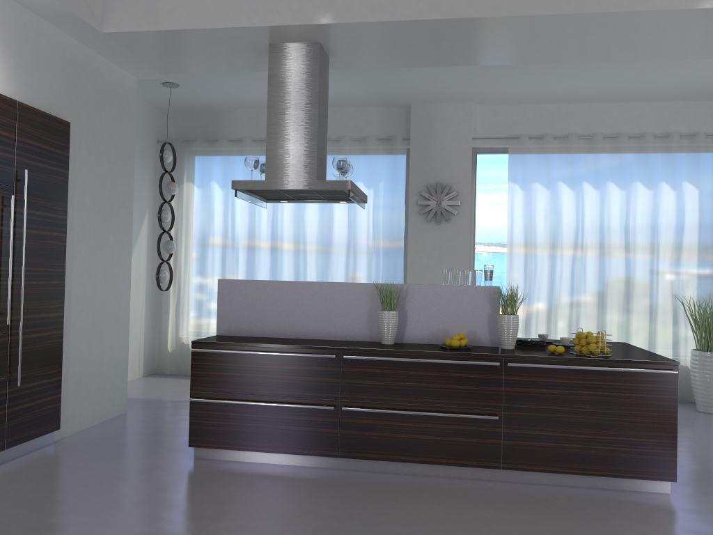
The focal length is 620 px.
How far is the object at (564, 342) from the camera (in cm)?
472.9
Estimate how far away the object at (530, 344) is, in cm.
476.0
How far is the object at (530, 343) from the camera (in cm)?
476.0
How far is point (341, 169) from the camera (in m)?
4.995
